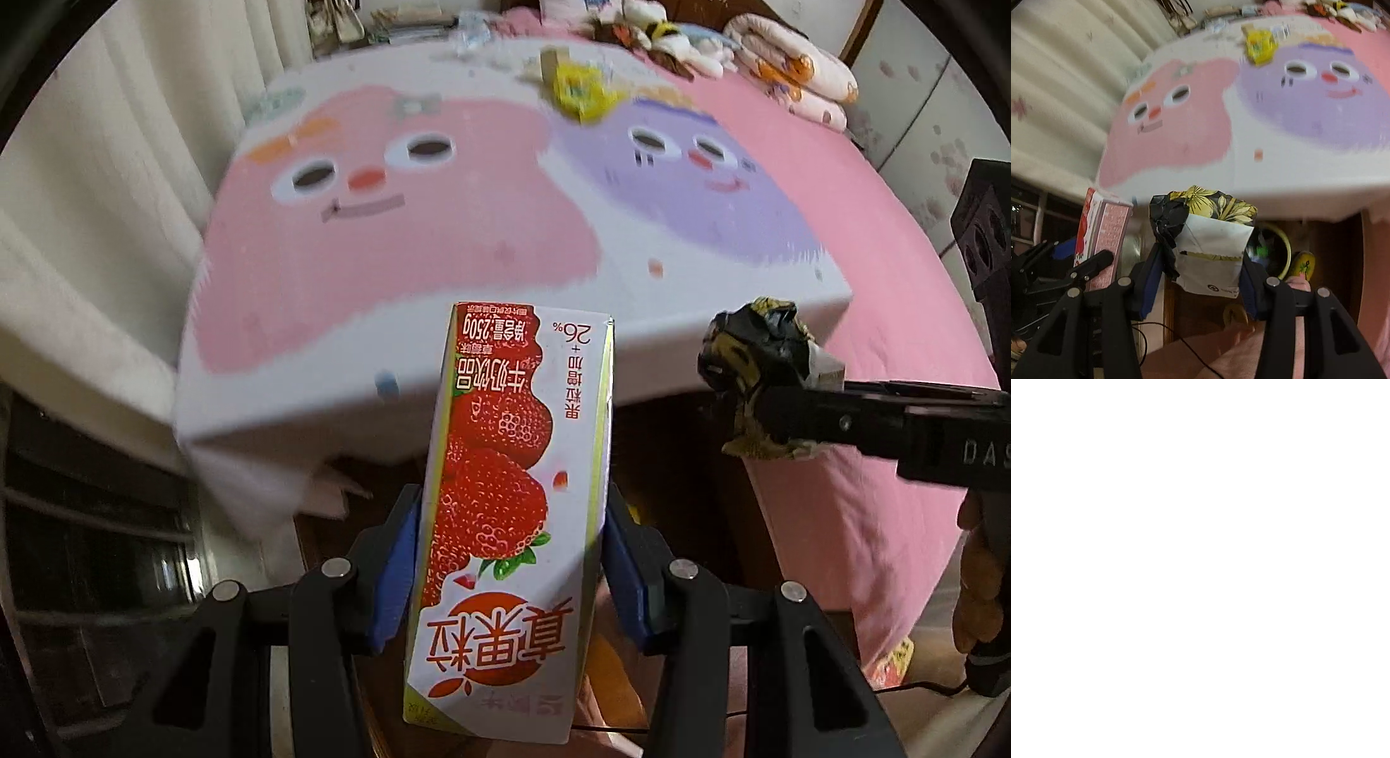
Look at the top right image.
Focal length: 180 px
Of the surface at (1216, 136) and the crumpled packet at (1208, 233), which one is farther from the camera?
surface at (1216, 136)
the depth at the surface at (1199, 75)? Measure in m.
0.347
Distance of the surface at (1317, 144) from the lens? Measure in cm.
19.6
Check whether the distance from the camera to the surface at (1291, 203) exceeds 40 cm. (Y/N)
N.
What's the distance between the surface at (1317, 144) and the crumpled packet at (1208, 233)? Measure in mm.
201
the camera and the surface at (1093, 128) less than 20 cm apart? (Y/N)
N.
